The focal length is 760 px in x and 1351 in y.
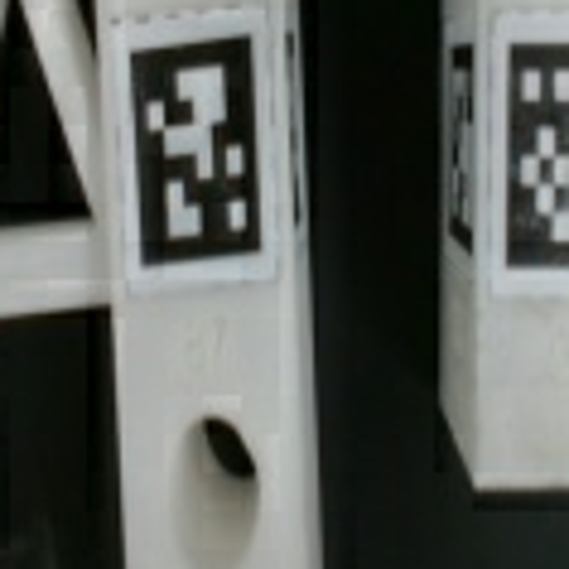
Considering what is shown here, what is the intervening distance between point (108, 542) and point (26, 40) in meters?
0.060

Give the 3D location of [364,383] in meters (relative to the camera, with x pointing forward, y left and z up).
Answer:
(0.154, -0.016, -0.011)

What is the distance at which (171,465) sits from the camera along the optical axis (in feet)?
0.434

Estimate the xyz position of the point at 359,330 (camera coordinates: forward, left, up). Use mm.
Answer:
(154, -15, -5)

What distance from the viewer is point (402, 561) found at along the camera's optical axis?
0.157m

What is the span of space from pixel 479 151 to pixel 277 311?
0.037 m

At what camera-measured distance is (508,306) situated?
0.422ft

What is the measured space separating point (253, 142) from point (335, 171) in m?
0.029

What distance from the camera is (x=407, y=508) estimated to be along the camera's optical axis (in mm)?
156

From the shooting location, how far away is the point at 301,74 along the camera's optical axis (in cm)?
14.7

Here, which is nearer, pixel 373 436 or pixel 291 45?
pixel 291 45

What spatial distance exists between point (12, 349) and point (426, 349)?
0.085 m

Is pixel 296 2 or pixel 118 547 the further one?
pixel 118 547

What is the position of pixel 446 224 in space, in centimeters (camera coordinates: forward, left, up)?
(15.0, -3.2, 0.7)

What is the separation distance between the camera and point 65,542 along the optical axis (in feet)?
0.537

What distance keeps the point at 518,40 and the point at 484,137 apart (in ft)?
0.035

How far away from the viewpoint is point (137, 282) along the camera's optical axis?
0.130 metres

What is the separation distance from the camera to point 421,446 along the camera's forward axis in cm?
15.5

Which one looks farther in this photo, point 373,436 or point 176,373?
point 373,436

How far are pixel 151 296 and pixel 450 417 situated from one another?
0.191 feet

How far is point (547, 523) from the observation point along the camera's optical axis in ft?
0.506
